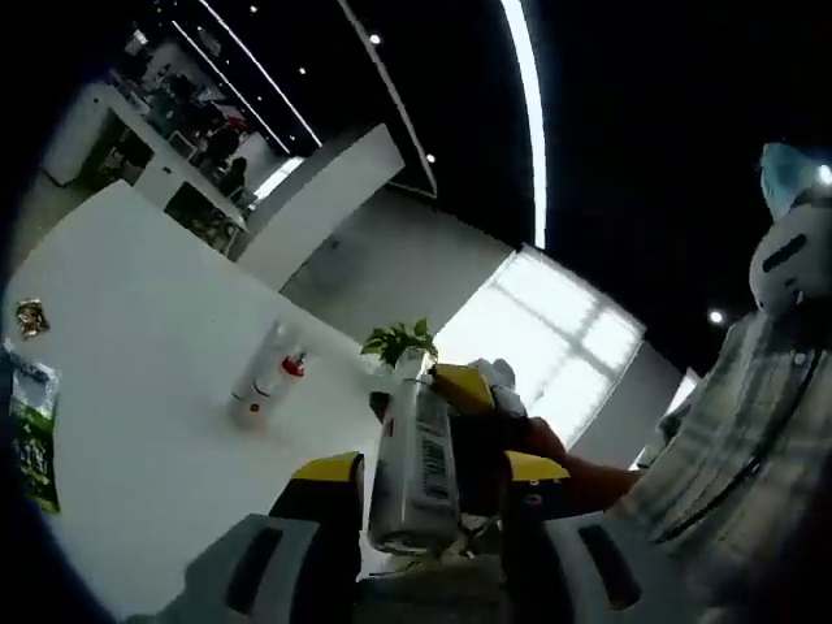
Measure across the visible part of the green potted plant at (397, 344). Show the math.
Real size ≈ 35.7 cm
Edge pixels: (362, 353), (431, 336)
Size in pixels = √((431 − 362)² + (353 − 336)²) = 71 px
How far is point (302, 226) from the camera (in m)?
2.543
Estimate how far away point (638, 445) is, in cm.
193.8
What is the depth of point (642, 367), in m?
2.184
